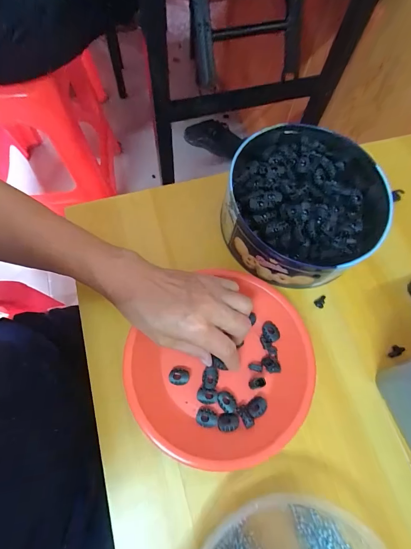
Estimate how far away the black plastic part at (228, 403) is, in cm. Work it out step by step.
Edges: (227, 391), (227, 412)
True span ≈ 2.3 cm
Span in pixels = 412 − 391 = 21 px
Focal length ≈ 290 px
Depth = focal length × true span ÷ span in pixels = 290 × 2.3 ÷ 21 = 31.8 cm
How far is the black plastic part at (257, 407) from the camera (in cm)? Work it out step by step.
Edges: (249, 413), (265, 400)
True span ≈ 2.2 cm
Span in pixels = √((265 − 249)² + (413 − 400)²) = 21 px
Depth = focal length × true span ÷ span in pixels = 290 × 2.2 ÷ 21 = 30.4 cm
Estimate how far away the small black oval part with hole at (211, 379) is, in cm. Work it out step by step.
Edges: (210, 366), (210, 389)
True span ≈ 2.5 cm
Span in pixels = 389 − 366 = 23 px
Depth = focal length × true span ÷ span in pixels = 290 × 2.5 ÷ 23 = 31.5 cm
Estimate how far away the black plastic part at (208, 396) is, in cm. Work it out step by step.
Edges: (196, 395), (217, 395)
True span ≈ 2.2 cm
Span in pixels = 217 − 196 = 21 px
Depth = focal length × true span ÷ span in pixels = 290 × 2.2 ÷ 21 = 30.4 cm
